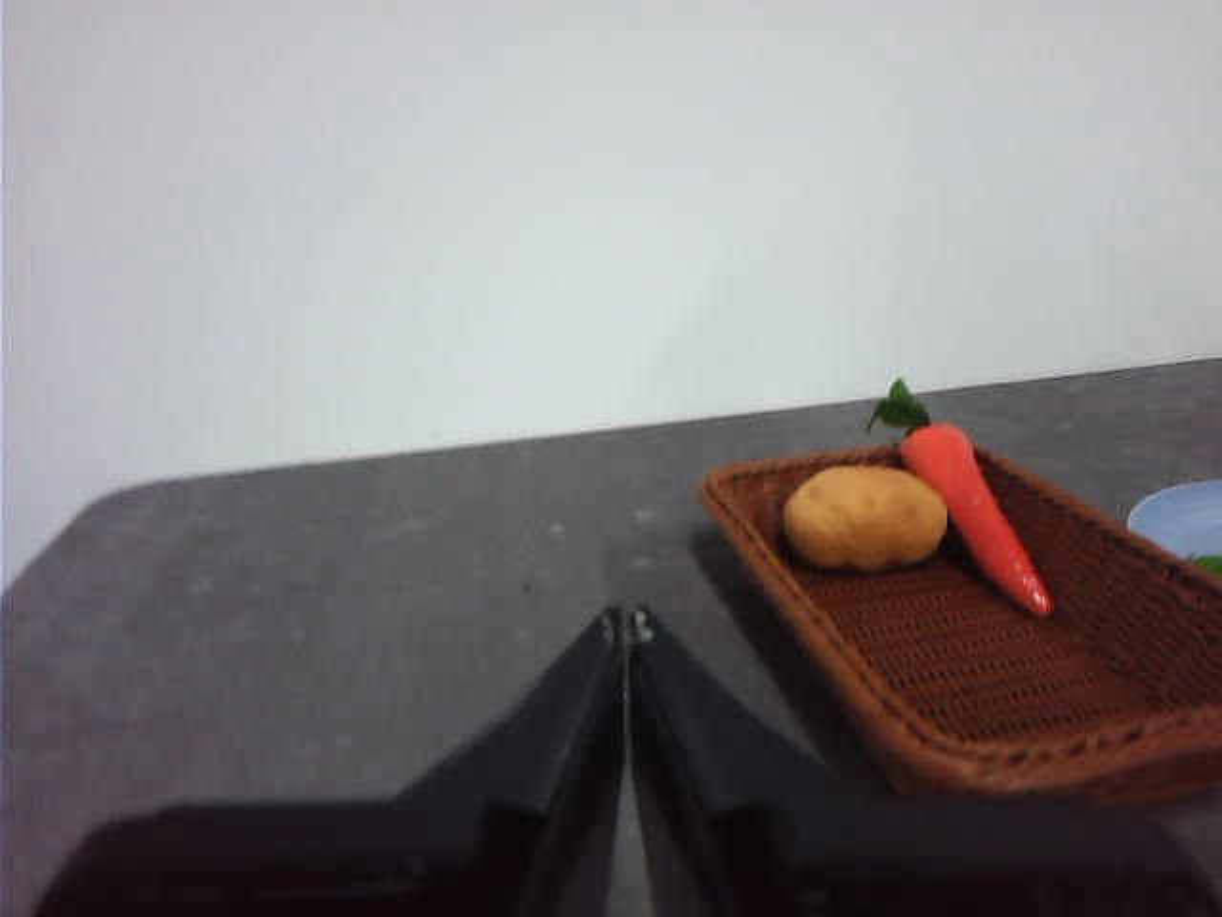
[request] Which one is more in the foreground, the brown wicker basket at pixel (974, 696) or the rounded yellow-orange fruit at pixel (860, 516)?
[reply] the brown wicker basket
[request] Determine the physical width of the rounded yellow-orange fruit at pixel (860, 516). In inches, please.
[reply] 2.4 inches
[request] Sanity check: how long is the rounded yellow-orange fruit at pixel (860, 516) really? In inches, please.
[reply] 3.6 inches
